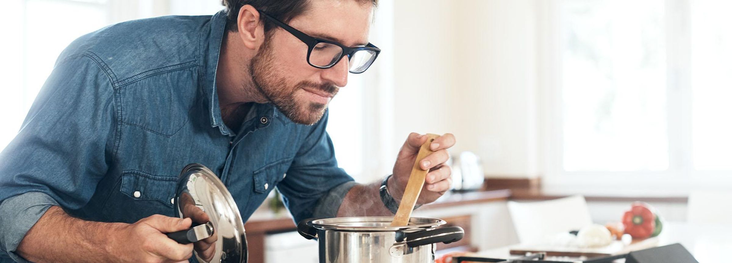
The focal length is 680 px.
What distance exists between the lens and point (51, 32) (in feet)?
8.73

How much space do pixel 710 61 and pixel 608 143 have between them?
2.59ft

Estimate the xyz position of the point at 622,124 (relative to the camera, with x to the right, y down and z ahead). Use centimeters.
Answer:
(167, -5, 443)

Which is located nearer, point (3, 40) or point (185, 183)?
point (185, 183)

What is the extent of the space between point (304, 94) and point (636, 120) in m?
3.62

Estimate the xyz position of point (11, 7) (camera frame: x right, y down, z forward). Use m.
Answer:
(-1.33, -0.47, 2.56)

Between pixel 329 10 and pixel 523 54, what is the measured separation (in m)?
3.56

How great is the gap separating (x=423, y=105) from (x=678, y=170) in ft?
5.39

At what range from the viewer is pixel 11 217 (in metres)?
1.01

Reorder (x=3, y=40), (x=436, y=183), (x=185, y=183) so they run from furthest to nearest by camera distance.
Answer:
(x=3, y=40) > (x=436, y=183) > (x=185, y=183)

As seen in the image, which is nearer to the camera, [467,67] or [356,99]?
[356,99]

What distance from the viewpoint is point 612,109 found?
4465 millimetres

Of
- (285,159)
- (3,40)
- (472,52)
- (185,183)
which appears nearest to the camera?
(185,183)

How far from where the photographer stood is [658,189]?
424 cm

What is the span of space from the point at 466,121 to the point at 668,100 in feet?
4.34

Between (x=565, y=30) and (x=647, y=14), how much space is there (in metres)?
0.52

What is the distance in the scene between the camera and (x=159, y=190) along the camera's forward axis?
1.31 metres

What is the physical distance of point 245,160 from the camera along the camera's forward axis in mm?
1426

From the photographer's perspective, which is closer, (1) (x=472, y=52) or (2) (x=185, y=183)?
(2) (x=185, y=183)

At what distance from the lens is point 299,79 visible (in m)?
1.27

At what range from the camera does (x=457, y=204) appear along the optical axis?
3.82 m

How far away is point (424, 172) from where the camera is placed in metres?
1.14

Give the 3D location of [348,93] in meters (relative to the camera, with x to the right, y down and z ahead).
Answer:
(-0.10, -0.22, 3.92)
